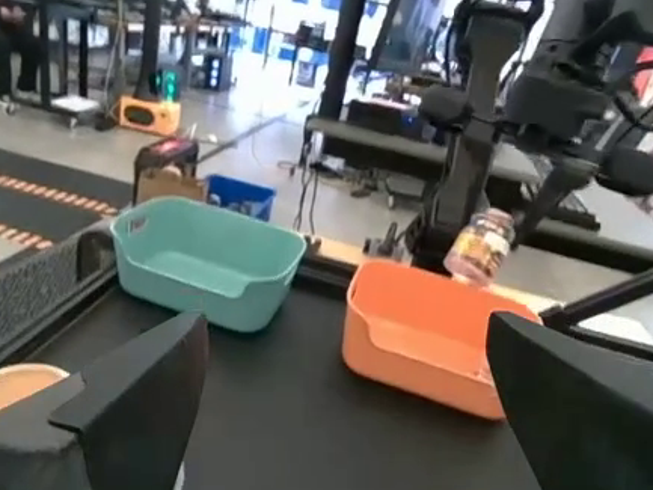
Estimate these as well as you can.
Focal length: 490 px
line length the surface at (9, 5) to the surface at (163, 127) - 144.3 cm
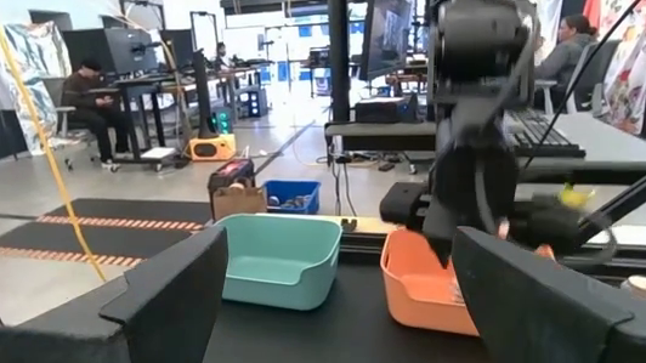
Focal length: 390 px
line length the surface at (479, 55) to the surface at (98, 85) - 449.7 cm
